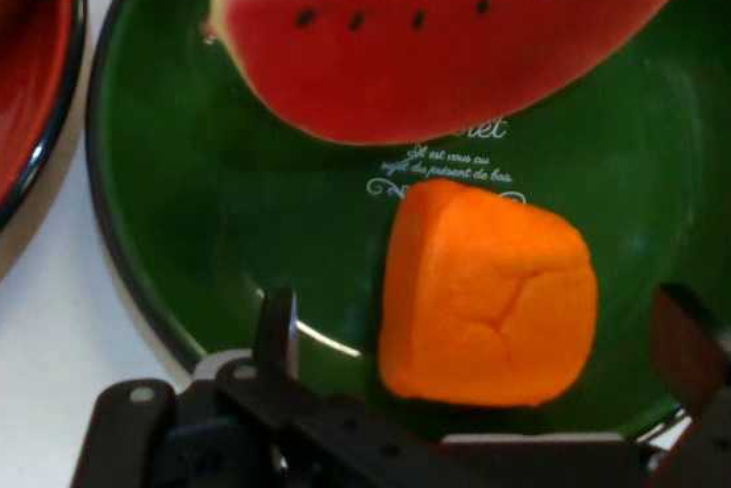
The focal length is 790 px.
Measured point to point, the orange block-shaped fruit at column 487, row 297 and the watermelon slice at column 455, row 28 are 8 centimetres apart.
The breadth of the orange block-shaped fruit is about 6 centimetres.
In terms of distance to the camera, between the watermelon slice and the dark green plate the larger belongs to the dark green plate.
